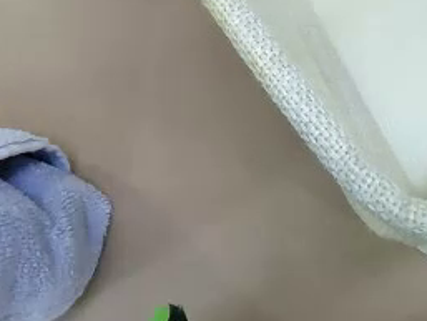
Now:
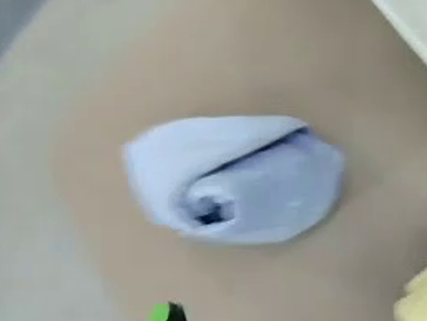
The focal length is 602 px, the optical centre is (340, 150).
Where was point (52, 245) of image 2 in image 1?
out of view
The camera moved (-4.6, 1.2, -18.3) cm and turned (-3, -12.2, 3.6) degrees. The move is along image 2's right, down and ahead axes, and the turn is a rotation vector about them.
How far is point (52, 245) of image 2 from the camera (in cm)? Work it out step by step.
In image 1: out of view, so can't triangulate
Depth ≈ 173.9 cm
